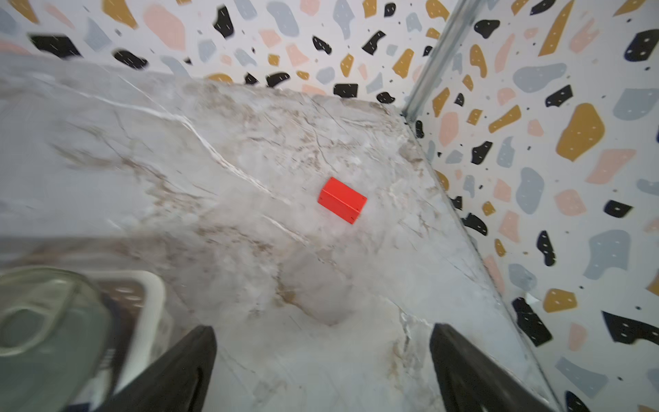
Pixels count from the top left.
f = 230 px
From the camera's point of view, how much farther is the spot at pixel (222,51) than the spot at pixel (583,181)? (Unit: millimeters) ~137 millimeters
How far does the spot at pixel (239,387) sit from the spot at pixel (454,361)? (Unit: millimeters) ~189 millimeters
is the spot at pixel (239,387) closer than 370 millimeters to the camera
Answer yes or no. Yes
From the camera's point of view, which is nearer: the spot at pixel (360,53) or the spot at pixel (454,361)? The spot at pixel (454,361)
